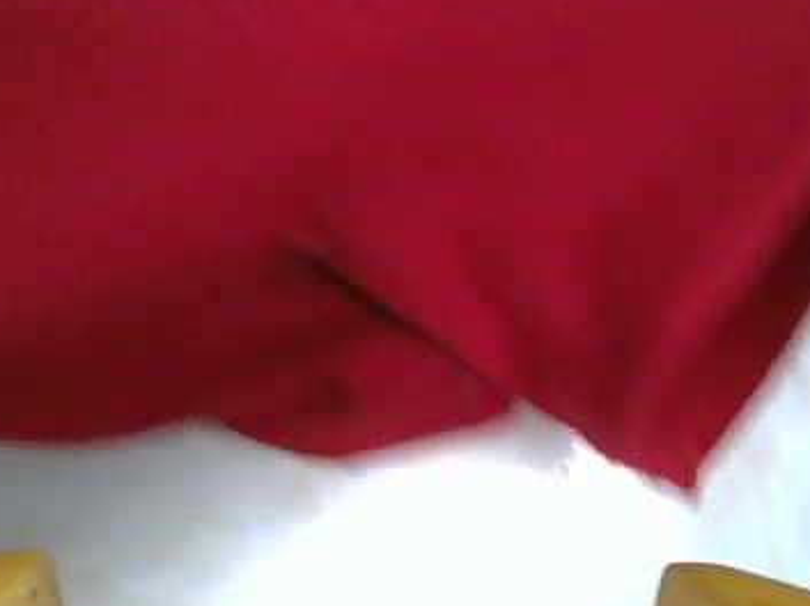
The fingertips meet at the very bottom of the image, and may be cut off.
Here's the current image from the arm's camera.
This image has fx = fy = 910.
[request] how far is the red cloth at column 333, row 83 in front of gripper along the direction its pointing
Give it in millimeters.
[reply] 108
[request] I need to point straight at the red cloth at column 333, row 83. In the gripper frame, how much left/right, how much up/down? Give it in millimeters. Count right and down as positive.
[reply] (-5, -27)
